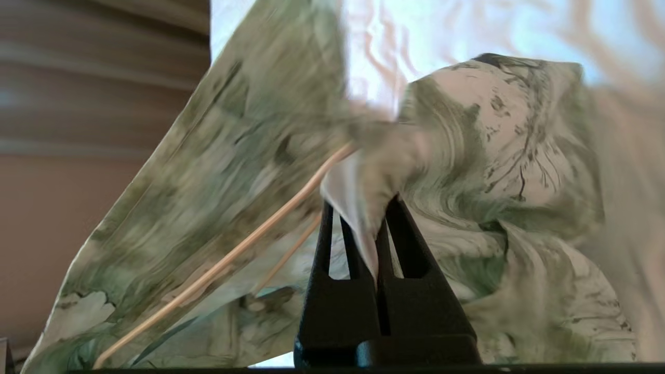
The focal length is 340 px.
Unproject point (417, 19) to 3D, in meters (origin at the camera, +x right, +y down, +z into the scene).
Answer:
(0.105, -0.209, 0.406)

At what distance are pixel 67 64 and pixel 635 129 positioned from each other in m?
1.477

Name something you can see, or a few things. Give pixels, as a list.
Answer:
- hanger wire (227, 259)
- shirt (361, 208)

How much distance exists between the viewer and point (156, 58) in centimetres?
132.3

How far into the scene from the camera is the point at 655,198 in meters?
0.249

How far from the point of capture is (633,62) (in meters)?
0.258

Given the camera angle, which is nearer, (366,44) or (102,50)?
(366,44)

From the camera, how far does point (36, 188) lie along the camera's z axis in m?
1.106

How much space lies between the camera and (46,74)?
1085mm

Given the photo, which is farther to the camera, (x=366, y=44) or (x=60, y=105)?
(x=60, y=105)

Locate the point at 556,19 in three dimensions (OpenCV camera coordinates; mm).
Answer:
(202, -153, 296)

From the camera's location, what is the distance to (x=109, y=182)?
4.131 feet

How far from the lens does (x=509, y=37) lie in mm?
326

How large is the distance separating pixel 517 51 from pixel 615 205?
6.51 inches

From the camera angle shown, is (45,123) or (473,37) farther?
(45,123)

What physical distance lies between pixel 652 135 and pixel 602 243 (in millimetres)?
91

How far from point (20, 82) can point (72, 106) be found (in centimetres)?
14.2

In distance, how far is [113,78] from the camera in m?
1.223
